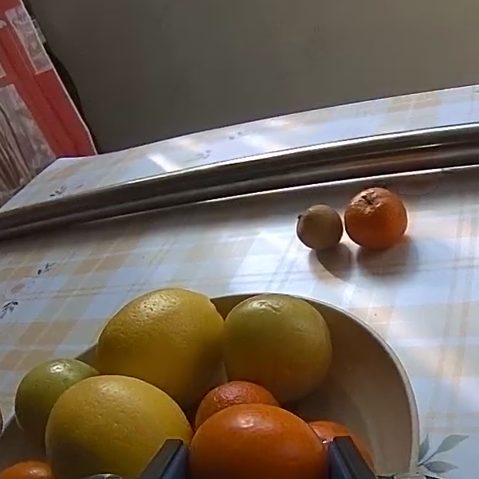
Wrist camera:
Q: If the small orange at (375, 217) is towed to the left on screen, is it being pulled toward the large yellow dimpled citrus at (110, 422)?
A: Yes
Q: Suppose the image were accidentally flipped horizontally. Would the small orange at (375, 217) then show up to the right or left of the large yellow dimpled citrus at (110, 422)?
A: Left
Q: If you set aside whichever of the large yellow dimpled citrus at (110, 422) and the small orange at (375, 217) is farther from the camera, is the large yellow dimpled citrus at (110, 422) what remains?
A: Yes
